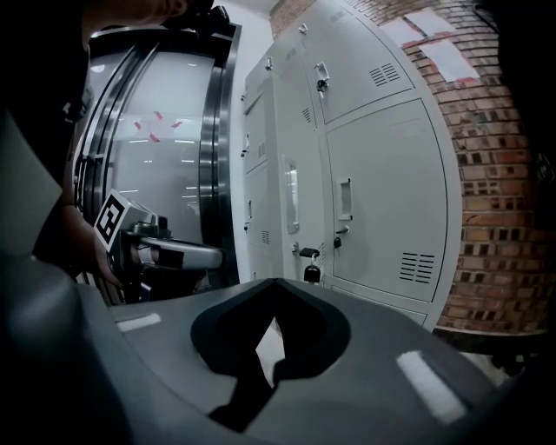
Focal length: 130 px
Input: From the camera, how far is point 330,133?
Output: ~31.6 centimetres
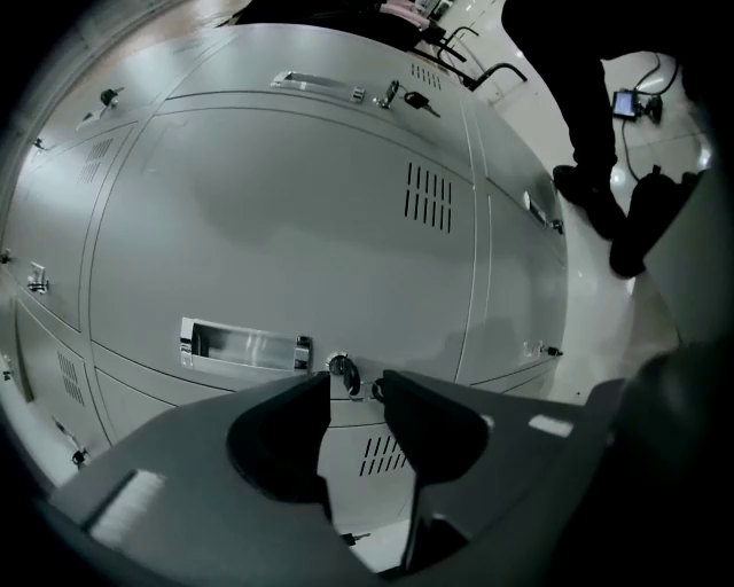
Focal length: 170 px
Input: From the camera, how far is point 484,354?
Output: ~18.7 centimetres
